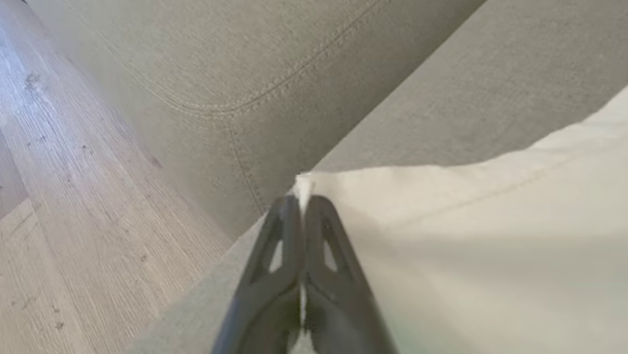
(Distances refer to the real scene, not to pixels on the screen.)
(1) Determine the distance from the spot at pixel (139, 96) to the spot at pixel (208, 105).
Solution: About 4.1 inches.
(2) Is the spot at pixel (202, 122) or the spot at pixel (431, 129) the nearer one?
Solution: The spot at pixel (431, 129).
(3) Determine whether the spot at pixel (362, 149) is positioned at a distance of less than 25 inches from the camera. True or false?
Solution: True.
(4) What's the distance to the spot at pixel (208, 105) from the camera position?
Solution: About 14.4 inches.
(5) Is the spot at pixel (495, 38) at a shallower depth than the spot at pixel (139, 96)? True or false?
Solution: True.
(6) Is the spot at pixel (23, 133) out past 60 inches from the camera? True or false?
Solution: False.
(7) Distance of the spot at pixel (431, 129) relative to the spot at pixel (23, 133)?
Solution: About 43.3 inches.
